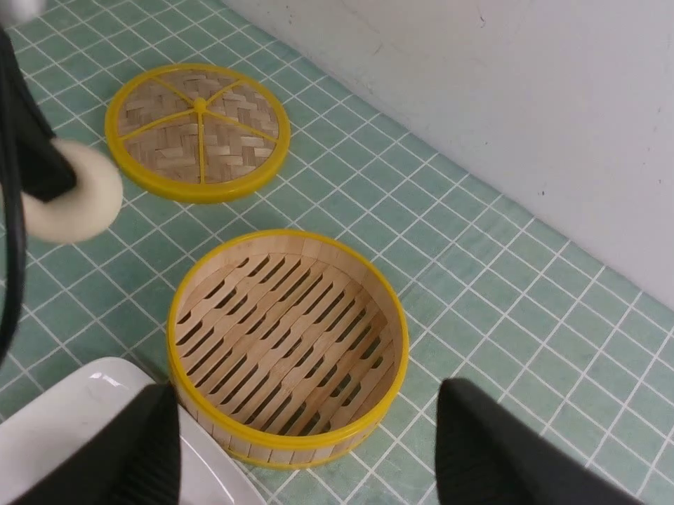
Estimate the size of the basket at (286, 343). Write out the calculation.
True size: about 22.8 cm
Opposite edges: (205, 256), (369, 436)
Size in the image = sqrt((369 - 205)^2 + (436 - 256)^2) = 244 px
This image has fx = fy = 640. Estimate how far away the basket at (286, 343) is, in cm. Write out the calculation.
Distance from the camera = focal length * true size / size in the image = 640 * 22.8 / 244 = 59.8 cm
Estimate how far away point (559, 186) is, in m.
0.735
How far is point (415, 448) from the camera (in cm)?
59.7
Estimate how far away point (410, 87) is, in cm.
80.7
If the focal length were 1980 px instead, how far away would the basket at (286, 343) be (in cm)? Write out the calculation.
Distance from the camera = focal length * true size / size in the image = 1980 * 22.8 / 244 = 185.0 cm
